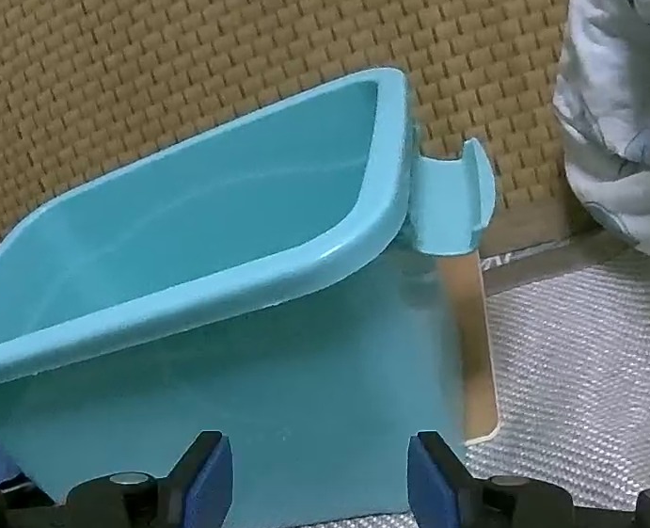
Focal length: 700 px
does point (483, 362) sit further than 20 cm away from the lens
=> yes
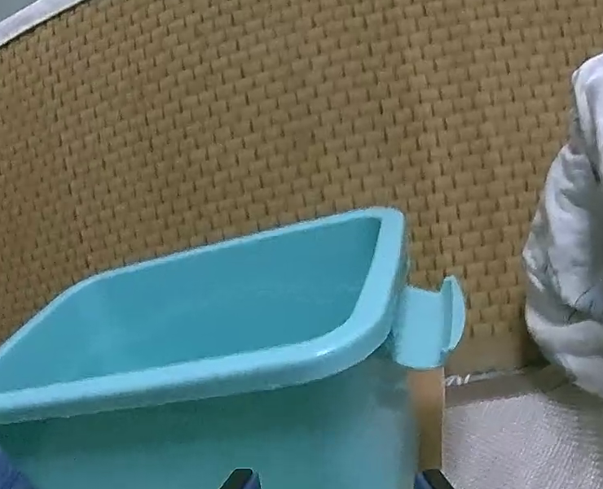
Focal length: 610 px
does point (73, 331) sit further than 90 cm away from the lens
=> no
